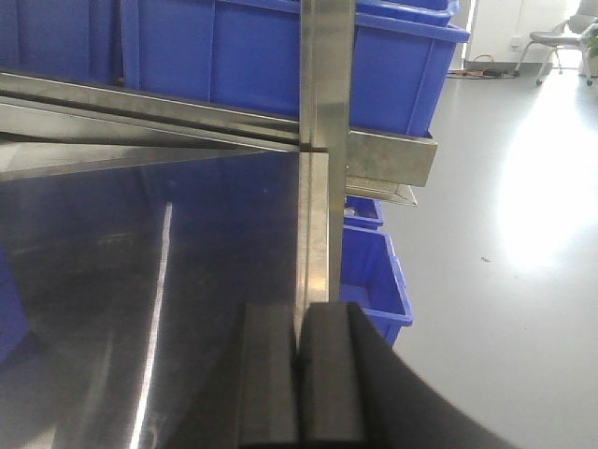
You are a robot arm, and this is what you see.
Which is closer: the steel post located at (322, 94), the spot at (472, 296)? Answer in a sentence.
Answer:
That's the steel post located at (322, 94).
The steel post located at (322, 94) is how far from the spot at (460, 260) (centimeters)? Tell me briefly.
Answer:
Around 127.6 cm, point to point.
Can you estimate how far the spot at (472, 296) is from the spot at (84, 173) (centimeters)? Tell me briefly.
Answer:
Looks like 129.3 cm.
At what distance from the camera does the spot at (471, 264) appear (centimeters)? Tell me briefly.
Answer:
About 165.4 cm.
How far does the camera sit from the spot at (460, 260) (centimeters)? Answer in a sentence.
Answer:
It's about 167.2 cm away.
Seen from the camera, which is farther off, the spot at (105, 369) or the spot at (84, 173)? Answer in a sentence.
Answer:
The spot at (84, 173), it's more distant.
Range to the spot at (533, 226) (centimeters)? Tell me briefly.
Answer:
188.3 cm, roughly.
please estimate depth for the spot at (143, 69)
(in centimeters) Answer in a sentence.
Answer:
I'd say 63.8 cm.
